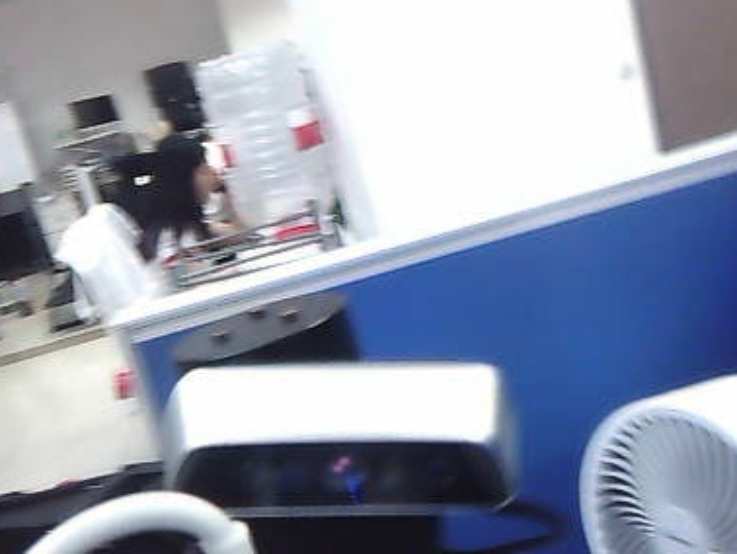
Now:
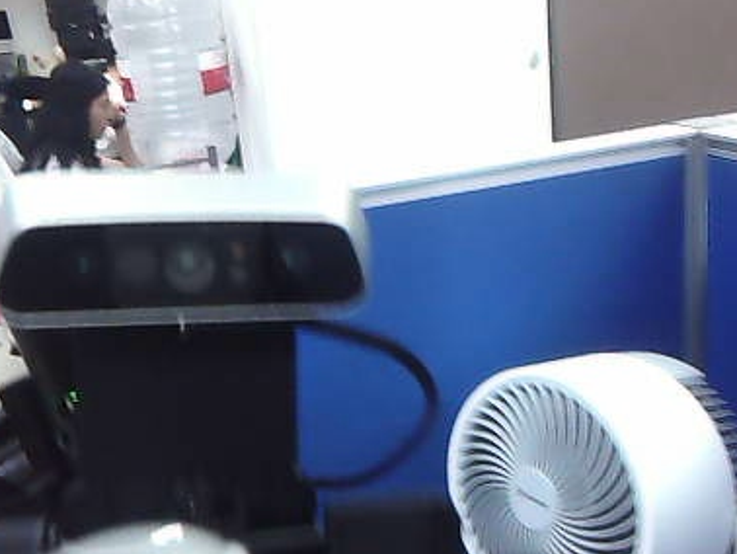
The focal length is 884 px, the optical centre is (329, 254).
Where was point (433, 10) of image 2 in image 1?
[517, 35]
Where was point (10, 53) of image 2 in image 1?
[119, 133]
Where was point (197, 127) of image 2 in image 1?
[296, 183]
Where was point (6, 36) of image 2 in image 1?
[113, 118]
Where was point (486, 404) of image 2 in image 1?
[615, 442]
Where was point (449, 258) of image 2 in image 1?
[557, 292]
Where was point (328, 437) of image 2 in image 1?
hidden
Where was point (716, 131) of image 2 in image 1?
out of view
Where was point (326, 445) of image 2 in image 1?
hidden
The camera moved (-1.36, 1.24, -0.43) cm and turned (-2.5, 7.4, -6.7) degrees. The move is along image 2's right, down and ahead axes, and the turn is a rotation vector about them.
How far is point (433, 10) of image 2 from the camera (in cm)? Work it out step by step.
In image 1: (517, 35)
Lens distortion: small
Without the rotation = (517, 35) rotated by (2.5, -7.4, 6.7) degrees = (428, 15)
Shift in x = 428 - 433 = -5 px, too small to triangulate
Depth ≈ 172.6 cm
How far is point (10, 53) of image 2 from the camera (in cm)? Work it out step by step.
In image 1: (119, 133)
Lens distortion: small
Without the rotation = (119, 133) rotated by (2.5, -7.4, 6.7) degrees = (11, 56)
Shift in y = 56 - 53 = 3 px, too small to triangulate
Depth ≈ 500.5 cm
